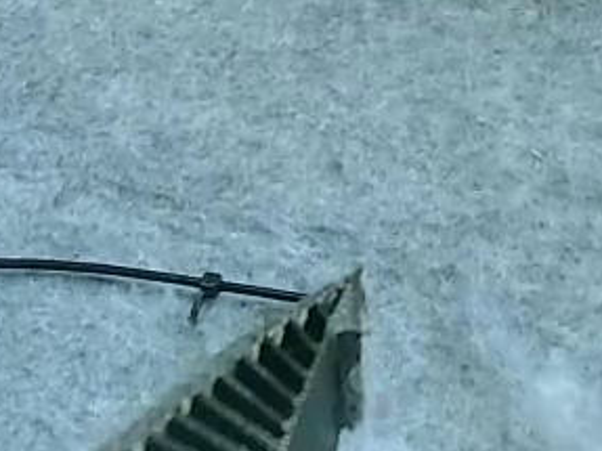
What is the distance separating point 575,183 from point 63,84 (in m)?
0.138

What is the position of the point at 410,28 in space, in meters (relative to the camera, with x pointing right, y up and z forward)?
(0.030, 0.055, 0.260)

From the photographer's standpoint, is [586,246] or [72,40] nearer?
[586,246]

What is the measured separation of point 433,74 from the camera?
25.1 centimetres

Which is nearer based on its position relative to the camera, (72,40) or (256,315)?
(256,315)

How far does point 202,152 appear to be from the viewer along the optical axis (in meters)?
0.246

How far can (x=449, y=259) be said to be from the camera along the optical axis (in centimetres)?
22.5

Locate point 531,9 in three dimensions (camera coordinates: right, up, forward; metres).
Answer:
(0.065, 0.061, 0.259)

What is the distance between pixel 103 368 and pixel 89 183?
0.050 metres

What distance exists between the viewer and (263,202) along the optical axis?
237 mm

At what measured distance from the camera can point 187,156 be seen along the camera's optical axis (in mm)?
246

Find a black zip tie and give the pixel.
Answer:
[99, 271]

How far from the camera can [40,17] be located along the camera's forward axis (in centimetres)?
27.2

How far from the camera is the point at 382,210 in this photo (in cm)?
23.3

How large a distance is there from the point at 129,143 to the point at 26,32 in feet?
0.166

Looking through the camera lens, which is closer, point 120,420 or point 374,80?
point 120,420

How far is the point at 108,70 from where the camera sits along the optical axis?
0.261m
